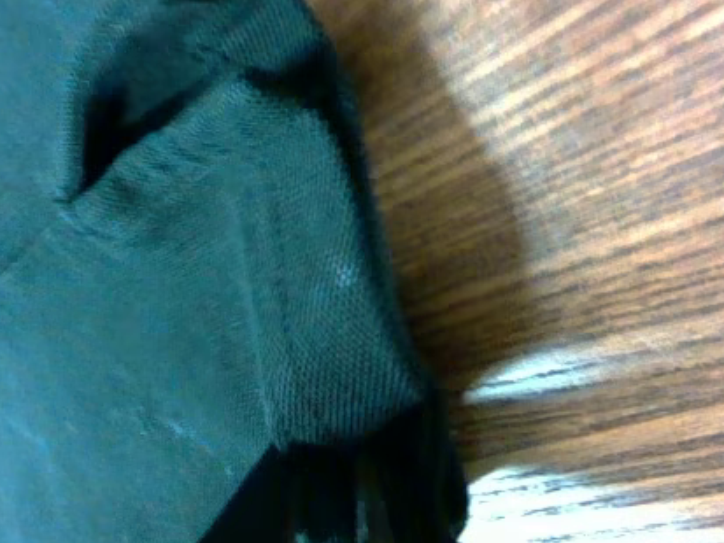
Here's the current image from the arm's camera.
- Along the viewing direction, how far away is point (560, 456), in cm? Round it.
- 9 cm
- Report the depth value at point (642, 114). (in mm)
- 64 mm
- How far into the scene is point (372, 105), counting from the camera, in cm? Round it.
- 8 cm
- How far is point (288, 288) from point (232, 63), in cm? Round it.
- 3 cm
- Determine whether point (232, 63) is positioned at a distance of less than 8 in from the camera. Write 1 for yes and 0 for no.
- 1
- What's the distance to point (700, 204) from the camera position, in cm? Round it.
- 7 cm
